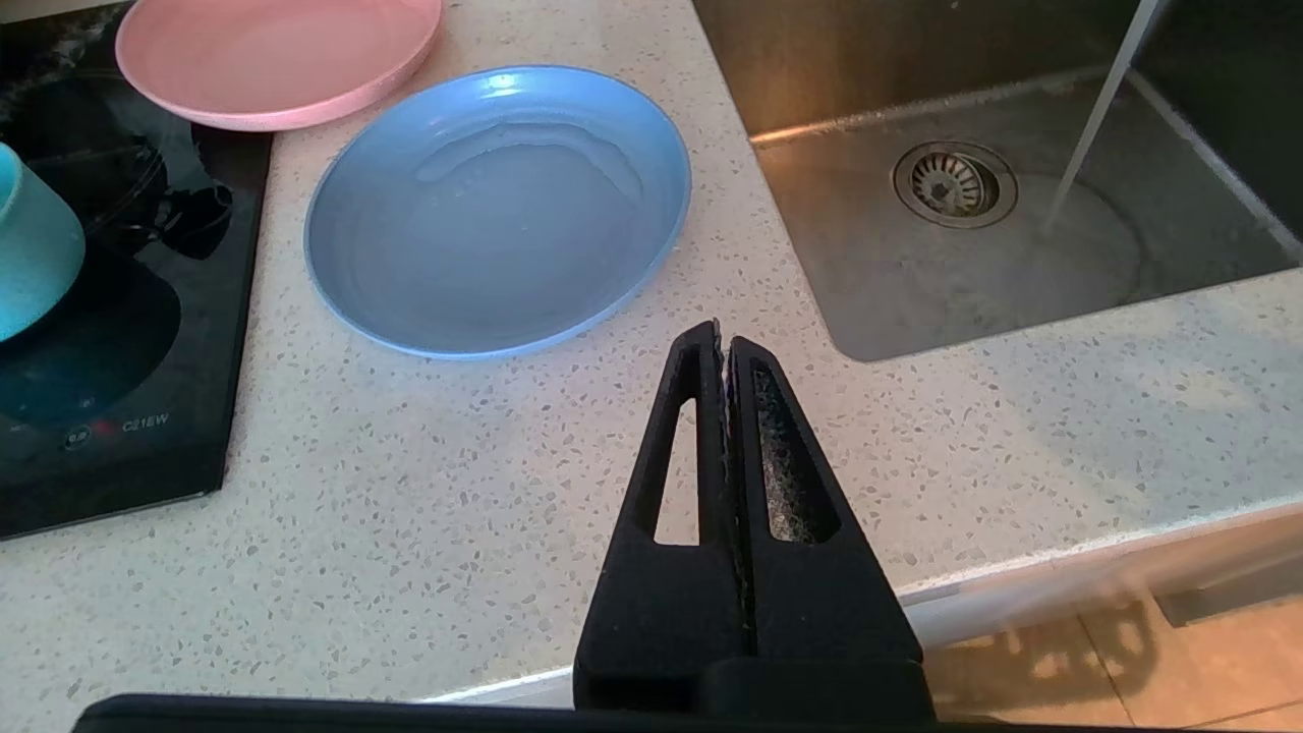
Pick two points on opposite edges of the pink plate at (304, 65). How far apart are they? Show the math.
Actual size ≈ 17.8 cm
Edges: (119, 65), (418, 65)
Apparent size = 418 - 119 = 299 px
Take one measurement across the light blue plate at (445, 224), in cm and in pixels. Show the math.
Actual size ≈ 19.9 cm
Edges: (306, 255), (689, 170)
Apparent size = √((689 - 306)² + (255 - 170)²) = 392 px
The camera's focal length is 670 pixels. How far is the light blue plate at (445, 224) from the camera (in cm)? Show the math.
Depth = focal length · actual size / apparent size = 670 · 19.9 / 392 = 34.0 cm
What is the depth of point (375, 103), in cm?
41.9
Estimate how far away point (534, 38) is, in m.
0.460
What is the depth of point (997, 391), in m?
0.297
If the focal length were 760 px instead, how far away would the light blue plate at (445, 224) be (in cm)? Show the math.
Depth = focal length · actual size / apparent size = 760 · 19.9 / 392 = 38.6 cm
